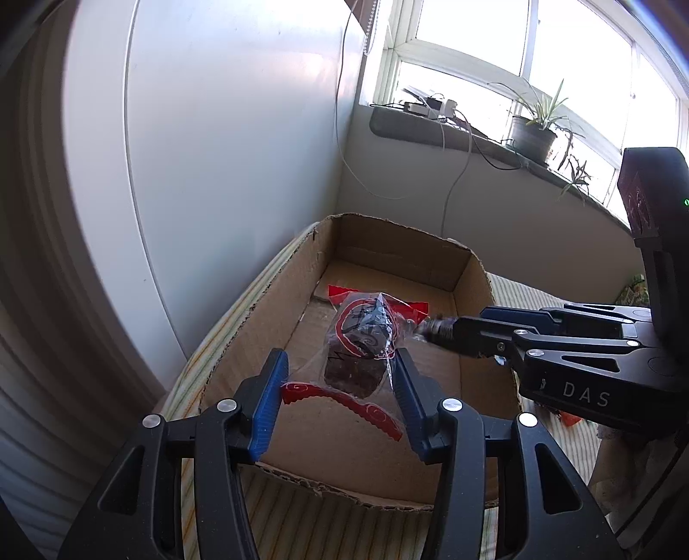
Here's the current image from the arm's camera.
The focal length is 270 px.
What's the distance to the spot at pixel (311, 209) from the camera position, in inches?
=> 19.3 inches.
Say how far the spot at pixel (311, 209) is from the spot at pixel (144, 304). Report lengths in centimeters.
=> 39.7 centimeters.
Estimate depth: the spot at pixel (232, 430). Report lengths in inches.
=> 2.7 inches.
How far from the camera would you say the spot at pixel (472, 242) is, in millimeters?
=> 669 millimeters.
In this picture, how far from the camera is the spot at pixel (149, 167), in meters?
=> 0.110 meters.
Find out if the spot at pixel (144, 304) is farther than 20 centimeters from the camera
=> No.
